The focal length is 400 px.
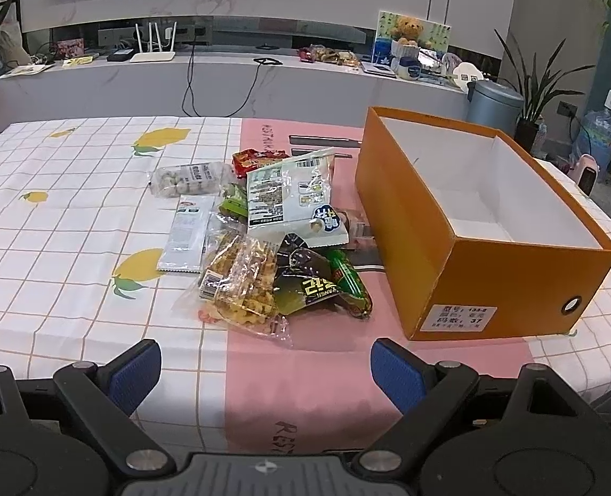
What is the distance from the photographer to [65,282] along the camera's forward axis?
34.4 centimetres

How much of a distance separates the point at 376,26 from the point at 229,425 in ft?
6.359

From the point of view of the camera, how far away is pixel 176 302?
1.148ft

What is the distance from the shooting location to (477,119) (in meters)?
1.628

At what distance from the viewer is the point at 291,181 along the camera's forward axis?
429 millimetres

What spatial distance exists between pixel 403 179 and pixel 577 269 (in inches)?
7.69

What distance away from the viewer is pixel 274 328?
330mm

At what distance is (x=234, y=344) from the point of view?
31.9 centimetres

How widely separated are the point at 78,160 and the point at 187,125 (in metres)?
0.216

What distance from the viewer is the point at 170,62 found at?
4.943 ft

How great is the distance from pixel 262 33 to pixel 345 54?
410mm

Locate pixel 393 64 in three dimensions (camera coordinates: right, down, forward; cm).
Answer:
(43.7, -87.3, 173.4)

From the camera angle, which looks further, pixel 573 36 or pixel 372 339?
pixel 573 36

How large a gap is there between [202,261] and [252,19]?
5.576 ft

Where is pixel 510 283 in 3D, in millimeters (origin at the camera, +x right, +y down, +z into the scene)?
(178, 30, 311)

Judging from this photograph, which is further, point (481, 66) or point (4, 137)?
point (481, 66)

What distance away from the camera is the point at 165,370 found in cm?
29.0

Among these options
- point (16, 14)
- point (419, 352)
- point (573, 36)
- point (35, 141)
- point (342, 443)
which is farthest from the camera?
point (573, 36)

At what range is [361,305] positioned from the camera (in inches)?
13.92

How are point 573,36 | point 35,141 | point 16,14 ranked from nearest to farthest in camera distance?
1. point 35,141
2. point 16,14
3. point 573,36

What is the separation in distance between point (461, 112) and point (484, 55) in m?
0.460

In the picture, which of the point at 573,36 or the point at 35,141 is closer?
the point at 35,141

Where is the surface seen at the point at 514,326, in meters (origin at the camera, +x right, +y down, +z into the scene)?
(0.209, 0.076, 0.351)
